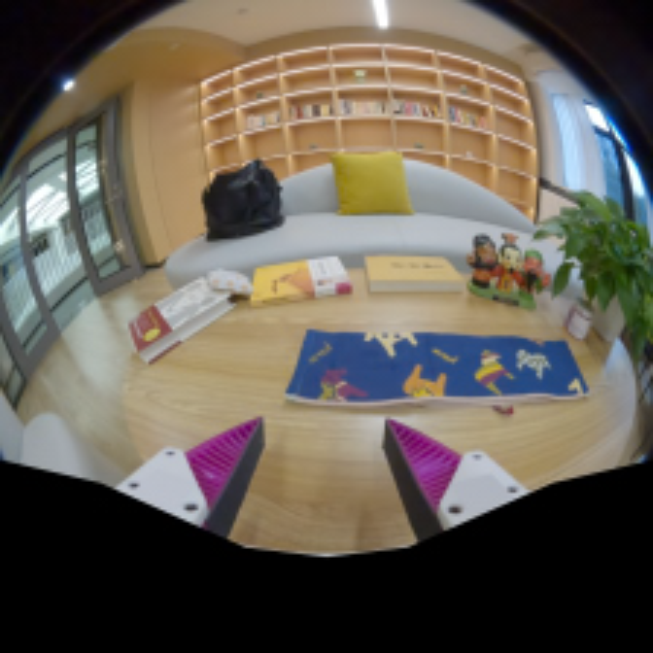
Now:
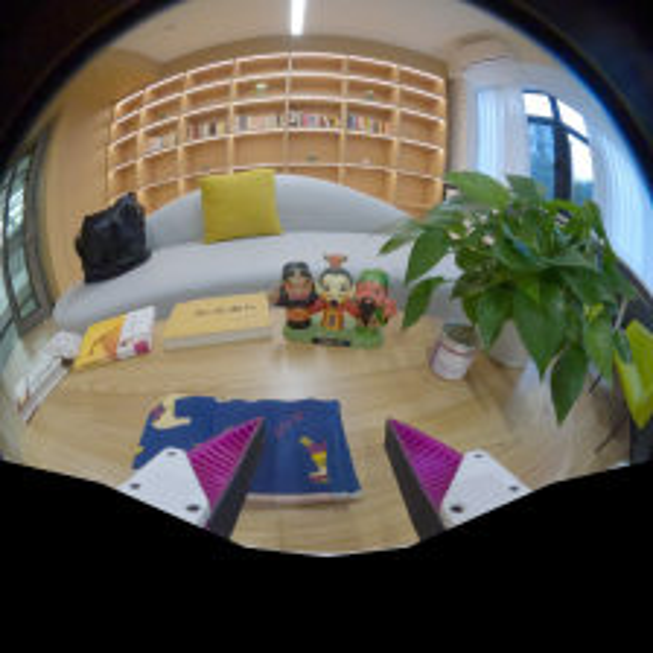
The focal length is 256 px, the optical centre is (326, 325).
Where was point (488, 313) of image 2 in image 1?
[601, 290]
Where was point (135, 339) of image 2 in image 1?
[334, 280]
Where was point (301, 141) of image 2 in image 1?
[407, 129]
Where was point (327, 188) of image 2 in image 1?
[449, 176]
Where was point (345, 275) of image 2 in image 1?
[517, 250]
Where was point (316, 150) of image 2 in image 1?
[422, 138]
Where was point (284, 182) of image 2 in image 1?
[411, 166]
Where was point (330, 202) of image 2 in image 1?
[453, 190]
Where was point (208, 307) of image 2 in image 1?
[401, 261]
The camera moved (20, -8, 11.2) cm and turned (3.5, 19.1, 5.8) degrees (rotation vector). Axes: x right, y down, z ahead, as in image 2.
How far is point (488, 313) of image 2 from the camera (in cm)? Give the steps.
In image 1: (601, 290)
Lens distortion: too large to triangulate
Depth by eye ≈ 29.0 cm
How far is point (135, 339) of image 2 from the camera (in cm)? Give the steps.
In image 1: (334, 280)
Lens distortion: too large to triangulate
Depth by eye ≈ 38.1 cm
